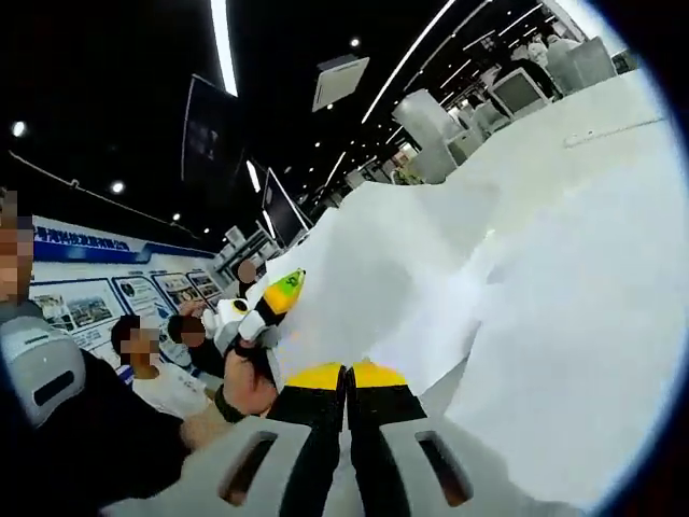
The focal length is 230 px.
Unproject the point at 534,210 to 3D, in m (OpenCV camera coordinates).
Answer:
(0.205, -0.055, 0.177)

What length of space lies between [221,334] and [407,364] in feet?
0.774

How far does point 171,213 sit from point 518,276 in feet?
13.879

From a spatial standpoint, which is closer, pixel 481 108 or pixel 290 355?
pixel 290 355

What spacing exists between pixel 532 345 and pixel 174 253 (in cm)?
419.1

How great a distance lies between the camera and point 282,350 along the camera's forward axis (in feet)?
0.784

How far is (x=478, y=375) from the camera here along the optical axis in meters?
0.105

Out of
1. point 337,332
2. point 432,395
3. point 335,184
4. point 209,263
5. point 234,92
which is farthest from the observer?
point 335,184

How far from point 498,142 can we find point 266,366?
2.800 ft

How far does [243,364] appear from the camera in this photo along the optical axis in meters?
0.240

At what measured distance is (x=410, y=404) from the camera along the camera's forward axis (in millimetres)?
72

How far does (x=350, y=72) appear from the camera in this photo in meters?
2.451

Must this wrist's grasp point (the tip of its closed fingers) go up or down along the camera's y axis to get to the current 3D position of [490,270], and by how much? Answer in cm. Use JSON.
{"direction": "up", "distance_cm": 4.7}

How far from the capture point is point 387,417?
0.217 feet

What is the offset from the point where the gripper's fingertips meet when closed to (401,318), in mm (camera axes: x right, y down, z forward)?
(34, -10, 47)

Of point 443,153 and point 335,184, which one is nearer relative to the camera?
point 443,153

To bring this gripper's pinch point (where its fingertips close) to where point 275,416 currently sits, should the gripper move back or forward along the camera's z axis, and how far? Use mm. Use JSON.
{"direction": "back", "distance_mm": 62}

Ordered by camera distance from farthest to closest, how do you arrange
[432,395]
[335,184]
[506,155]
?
[335,184]
[506,155]
[432,395]

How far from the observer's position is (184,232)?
3696mm

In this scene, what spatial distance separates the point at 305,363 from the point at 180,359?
213.1 centimetres

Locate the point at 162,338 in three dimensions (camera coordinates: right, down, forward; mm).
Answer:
(-1673, 703, 1484)

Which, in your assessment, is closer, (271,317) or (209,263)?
(271,317)

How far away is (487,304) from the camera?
14.7 cm

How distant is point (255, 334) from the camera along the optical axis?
0.740 feet

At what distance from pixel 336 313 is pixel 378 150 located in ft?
18.128

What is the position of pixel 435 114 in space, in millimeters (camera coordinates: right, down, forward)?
(2457, -4000, 4866)

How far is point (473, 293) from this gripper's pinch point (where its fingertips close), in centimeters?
10.0
